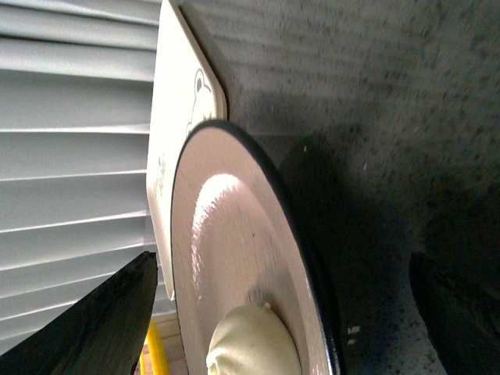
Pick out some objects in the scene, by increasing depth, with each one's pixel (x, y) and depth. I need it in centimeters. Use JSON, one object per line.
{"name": "cream-colored bun", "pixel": [248, 340], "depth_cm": 14.8}
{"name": "white plate", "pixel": [237, 241], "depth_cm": 21.4}
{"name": "white cutting board", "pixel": [187, 92], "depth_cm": 37.6}

